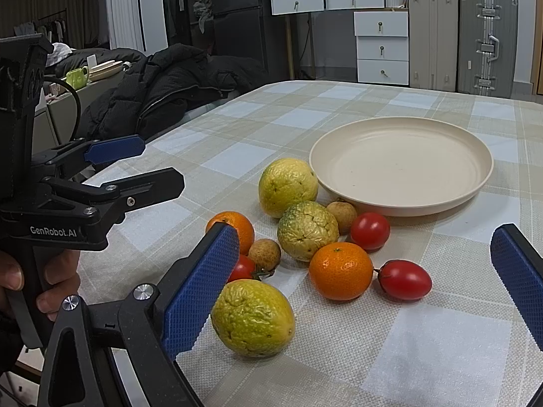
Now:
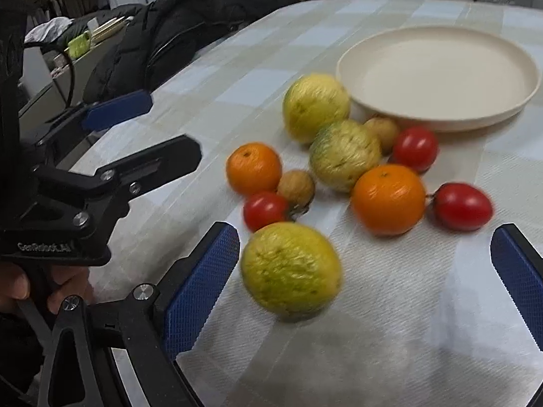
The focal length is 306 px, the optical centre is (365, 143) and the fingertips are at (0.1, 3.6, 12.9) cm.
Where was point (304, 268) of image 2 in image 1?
[263, 316]
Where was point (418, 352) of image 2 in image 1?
[356, 396]
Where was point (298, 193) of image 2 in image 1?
[265, 258]
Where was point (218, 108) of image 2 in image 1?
[202, 174]
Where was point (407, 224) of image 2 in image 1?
[355, 292]
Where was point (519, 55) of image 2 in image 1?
[478, 147]
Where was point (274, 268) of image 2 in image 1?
[238, 313]
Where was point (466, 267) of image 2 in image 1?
[404, 330]
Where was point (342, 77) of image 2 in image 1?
[313, 162]
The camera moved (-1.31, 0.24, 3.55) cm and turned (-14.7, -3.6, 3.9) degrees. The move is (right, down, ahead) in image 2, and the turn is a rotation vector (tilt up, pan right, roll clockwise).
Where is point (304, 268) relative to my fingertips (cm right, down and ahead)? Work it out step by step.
Same point in image 1: (263, 316)
Lens distortion: too large to triangulate
Estimated depth ≈ 12.1 cm
Right of the camera ≈ -2.6 cm
Down from the camera ≈ 5.4 cm
Offset = (right, down, depth) − fingertips = (-2.6, 5.4, 12.1) − (0.1, 3.6, 12.9) = (-2.7, 1.8, -0.8) cm
Would the fingertips close on that exact spot? maybe
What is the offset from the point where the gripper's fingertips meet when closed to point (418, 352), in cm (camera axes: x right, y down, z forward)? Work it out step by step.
Same point in image 1: (356, 396)
Lens distortion: too large to triangulate
Estimated depth ≈ 12.1 cm
Right of the camera ≈ 2.6 cm
Down from the camera ≈ 10.1 cm
Offset = (right, down, depth) − fingertips = (2.6, 10.1, 12.1) − (0.1, 3.6, 12.9) = (2.5, 6.5, -0.8) cm
Would the fingertips close on that exact spot? no
